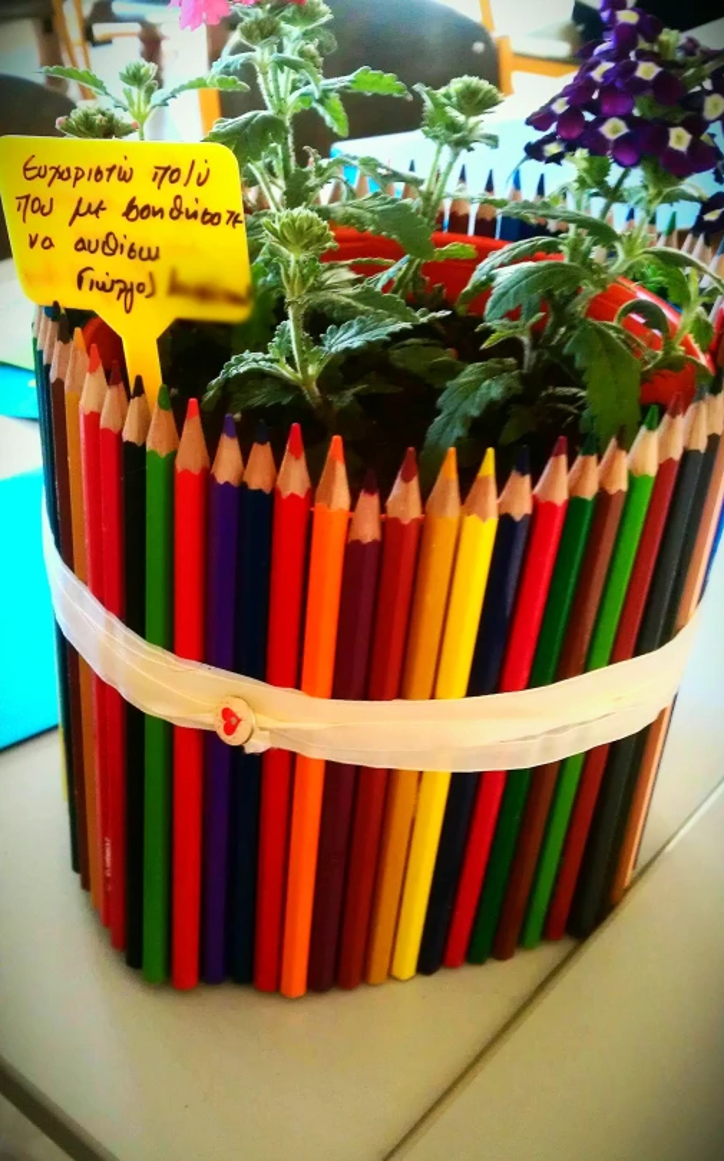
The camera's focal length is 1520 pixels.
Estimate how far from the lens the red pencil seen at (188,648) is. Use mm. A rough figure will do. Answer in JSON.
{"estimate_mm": 446}
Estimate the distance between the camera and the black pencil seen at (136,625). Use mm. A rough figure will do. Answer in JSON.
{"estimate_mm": 456}
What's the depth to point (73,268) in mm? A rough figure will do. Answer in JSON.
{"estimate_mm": 442}
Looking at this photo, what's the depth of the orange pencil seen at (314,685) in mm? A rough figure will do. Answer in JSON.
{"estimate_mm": 440}
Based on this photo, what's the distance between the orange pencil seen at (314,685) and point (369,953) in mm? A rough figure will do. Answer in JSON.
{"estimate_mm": 114}
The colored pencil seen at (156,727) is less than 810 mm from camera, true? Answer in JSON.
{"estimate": true}
